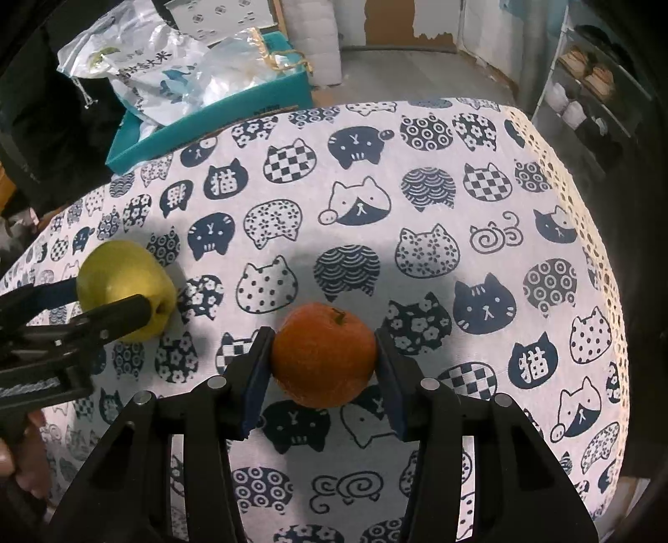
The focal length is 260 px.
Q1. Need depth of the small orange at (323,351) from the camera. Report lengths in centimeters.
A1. approx. 9.0 centimeters

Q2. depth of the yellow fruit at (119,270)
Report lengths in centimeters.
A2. approx. 12.0 centimeters

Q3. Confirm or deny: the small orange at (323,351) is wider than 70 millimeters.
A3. no

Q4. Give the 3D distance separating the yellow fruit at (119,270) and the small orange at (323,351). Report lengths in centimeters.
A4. approx. 13.0 centimeters

